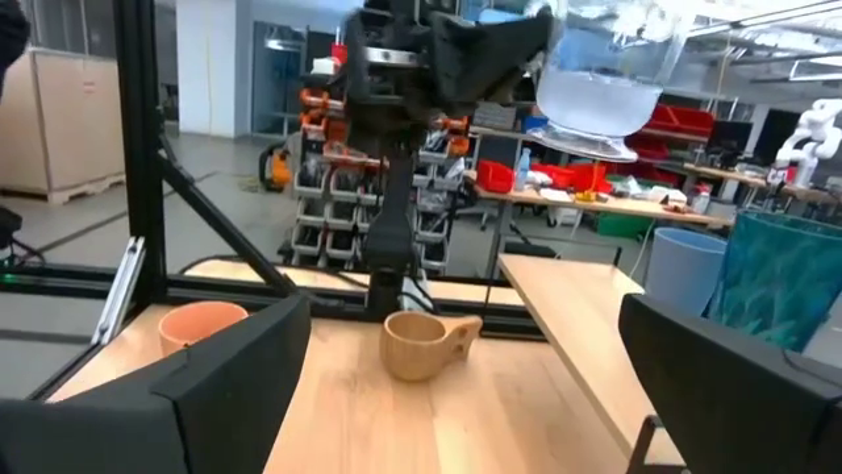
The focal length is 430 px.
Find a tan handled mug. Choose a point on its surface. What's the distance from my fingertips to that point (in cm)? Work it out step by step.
Where the fingertips would meet: pixel (463, 311), depth: about 10.9 cm
Tan handled mug: pixel (421, 345), depth: about 54.0 cm
Forward = object depth - fingertip depth = 54.0 - 10.9 = 43.1 cm
Right of the fingertips: about -1.2 cm
Down from the fingertips: about 11.6 cm
Total distance = sqrt(forward^2 + right^2 + down^2) = sqrt(43.1^2 + (-1.2)^2 + 11.6^2) = 44.6 cm
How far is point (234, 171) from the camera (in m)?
4.828
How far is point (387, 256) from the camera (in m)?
0.663
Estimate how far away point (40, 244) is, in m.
2.646
